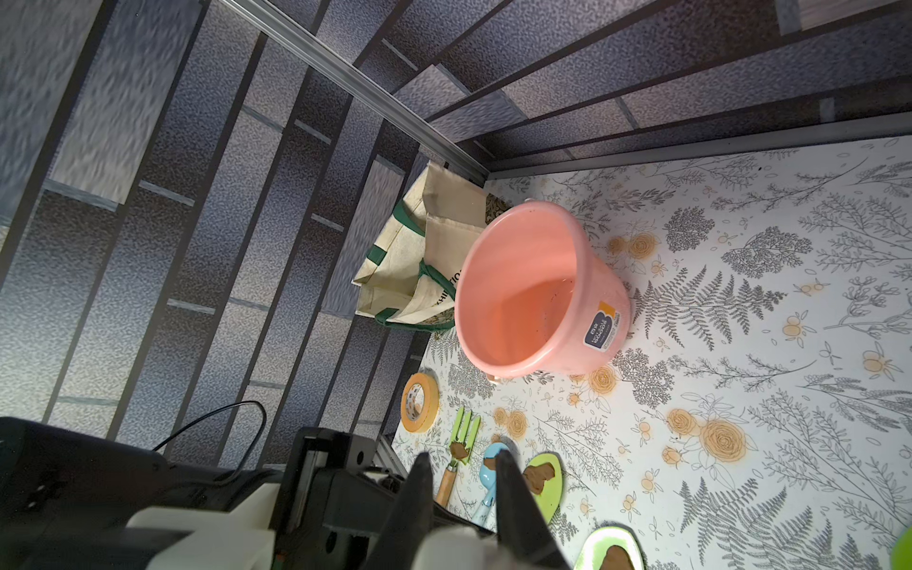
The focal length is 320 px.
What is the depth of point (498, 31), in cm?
44.2
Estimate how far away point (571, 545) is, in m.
0.433
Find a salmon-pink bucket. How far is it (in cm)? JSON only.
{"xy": [543, 305], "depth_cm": 54.9}
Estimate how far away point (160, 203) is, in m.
0.533
